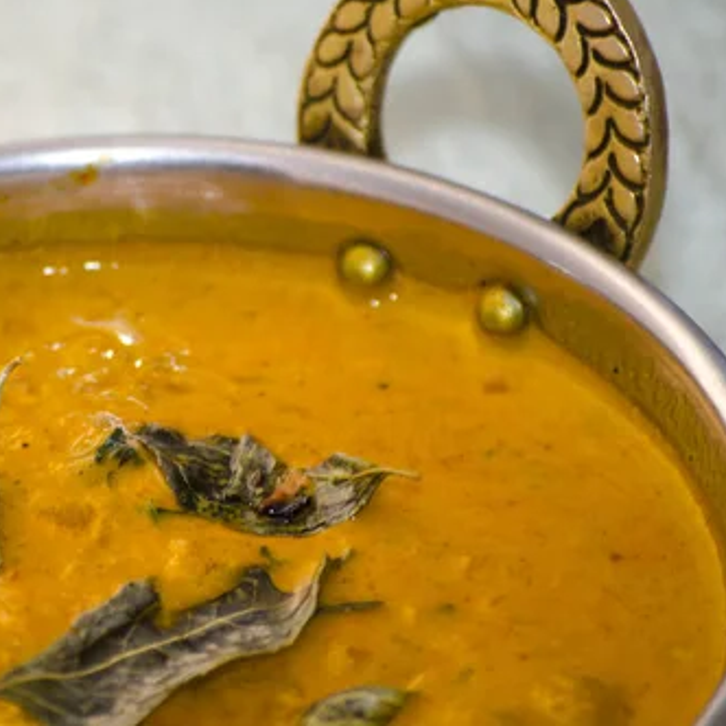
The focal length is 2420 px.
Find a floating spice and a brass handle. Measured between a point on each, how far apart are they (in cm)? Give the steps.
Floating spice: pixel (250, 482), depth ~ 26.2 cm
Brass handle: pixel (552, 12), depth ~ 27.4 cm
Difference in the image plane ~ 6.3 cm
Depth difference = 27.4 - 26.2 = 1.2 cm
Distance = sqrt(difference in the image plane**2 + depth difference**2) = sqrt(6.3**2 + 1.2**2) = 6.4 cm
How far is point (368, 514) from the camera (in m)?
0.261
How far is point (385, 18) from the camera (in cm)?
29.0
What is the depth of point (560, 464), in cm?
26.9
